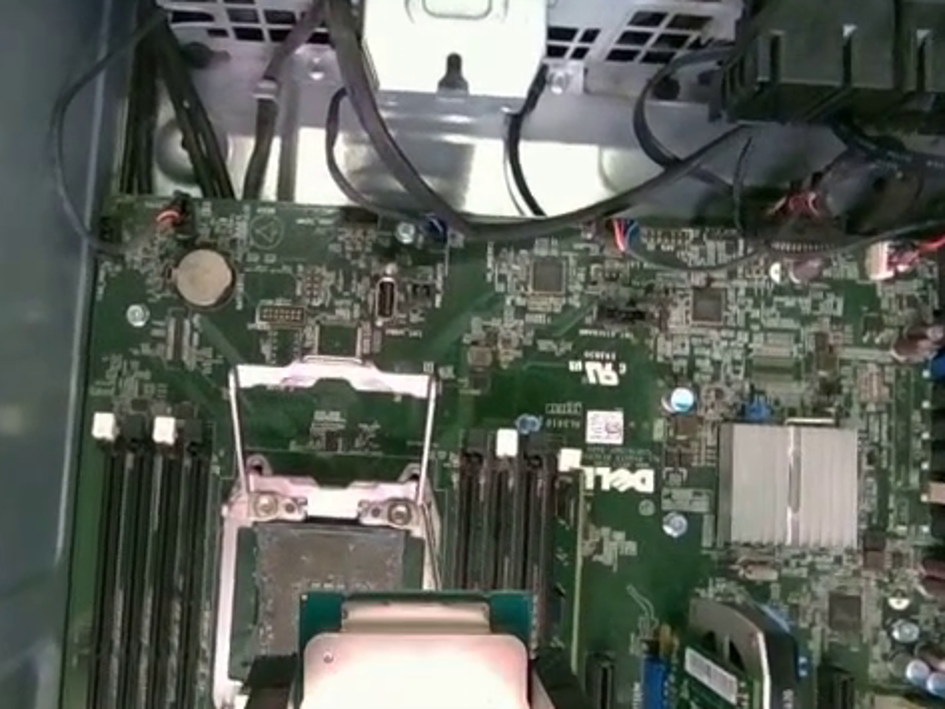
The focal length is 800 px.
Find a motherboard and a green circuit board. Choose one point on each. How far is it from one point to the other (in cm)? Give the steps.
Motherboard: pixel (666, 440), depth ≈ 28.1 cm
Green circuit board: pixel (568, 344), depth ≈ 28.4 cm
Offset across the image ≈ 4.8 cm
Depth offset = 28.4 - 28.1 = 0.3 cm
Distance = sqrt(offset across the image^2 + depth offset^2) = sqrt(4.8^2 + 0.3^2) = 4.8 cm
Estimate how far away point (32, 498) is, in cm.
24.8
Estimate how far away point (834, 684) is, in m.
0.268
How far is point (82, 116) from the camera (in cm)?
27.0
